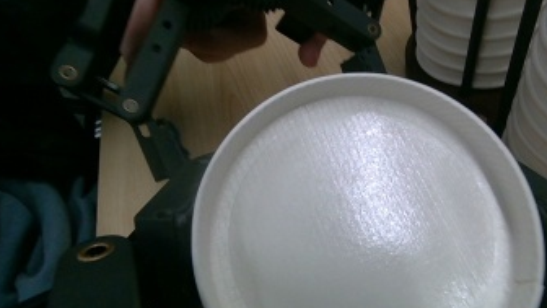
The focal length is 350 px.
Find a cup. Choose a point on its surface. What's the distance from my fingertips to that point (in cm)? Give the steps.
Where the fingertips would meet: pixel (347, 181), depth ≈ 11.2 cm
Cup: pixel (367, 222), depth ≈ 7.4 cm
Ahead = object depth - fingertip depth = 7.4 - 11.2 = -3.8 cm
Right of the fingertips ≈ 0.1 cm
Down from the fingertips ≈ 0.6 cm
Straight-line distance = √(ahead² + right² + down²) = √((-3.8)² + 0.1² + 0.6²) = 3.8 cm
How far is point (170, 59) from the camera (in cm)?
13.6
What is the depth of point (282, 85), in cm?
30.1
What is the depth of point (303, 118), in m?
0.080
